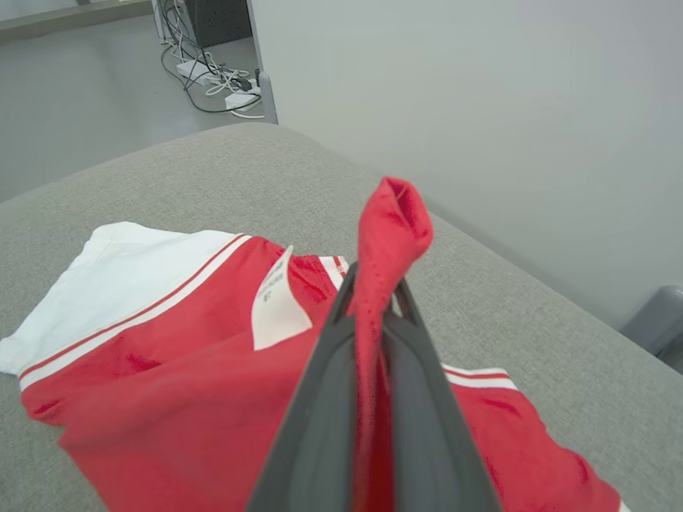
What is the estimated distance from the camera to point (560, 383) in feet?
0.660

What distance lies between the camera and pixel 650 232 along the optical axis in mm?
385

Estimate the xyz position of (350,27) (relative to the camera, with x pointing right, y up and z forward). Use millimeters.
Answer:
(16, 417, 624)

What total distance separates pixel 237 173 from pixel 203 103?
1.439m

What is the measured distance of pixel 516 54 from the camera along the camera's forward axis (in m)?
0.416

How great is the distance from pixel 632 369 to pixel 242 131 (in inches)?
18.58

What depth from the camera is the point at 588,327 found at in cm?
23.9

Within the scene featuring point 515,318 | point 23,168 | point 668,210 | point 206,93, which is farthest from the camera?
point 206,93

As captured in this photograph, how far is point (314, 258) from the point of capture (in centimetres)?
26.1

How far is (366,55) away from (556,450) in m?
0.660

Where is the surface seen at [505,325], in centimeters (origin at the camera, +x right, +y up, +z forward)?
(11.5, -4.8, 23.3)

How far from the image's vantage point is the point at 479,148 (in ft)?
1.730

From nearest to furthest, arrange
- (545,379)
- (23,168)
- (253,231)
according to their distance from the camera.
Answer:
(545,379)
(253,231)
(23,168)

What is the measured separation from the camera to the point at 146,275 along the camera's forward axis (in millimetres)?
264

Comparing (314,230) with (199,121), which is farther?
(199,121)

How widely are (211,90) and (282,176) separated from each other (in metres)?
1.461

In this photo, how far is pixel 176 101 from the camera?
160.1cm

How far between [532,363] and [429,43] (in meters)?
0.494

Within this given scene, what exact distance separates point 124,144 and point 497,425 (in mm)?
1628

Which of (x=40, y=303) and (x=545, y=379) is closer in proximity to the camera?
(x=545, y=379)

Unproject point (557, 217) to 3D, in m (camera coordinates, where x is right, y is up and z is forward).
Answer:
(0.314, 0.057, 0.475)

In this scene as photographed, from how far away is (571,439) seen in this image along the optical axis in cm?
17.6

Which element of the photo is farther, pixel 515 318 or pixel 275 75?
pixel 275 75
